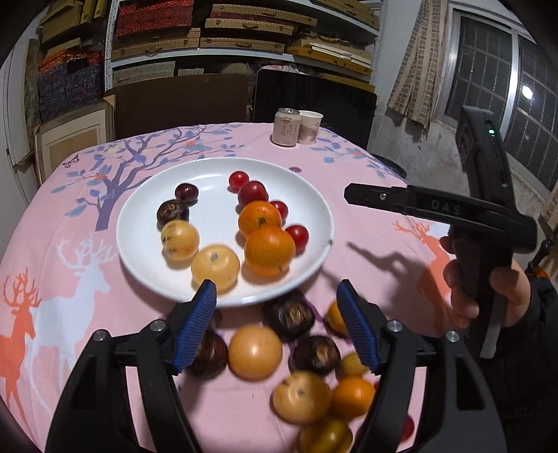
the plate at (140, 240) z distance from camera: 20.6 centimetres.
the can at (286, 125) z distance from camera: 47.1 centimetres.
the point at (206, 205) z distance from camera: 28.0 centimetres.
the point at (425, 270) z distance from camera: 24.7 centimetres.
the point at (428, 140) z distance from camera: 115.2 centimetres.
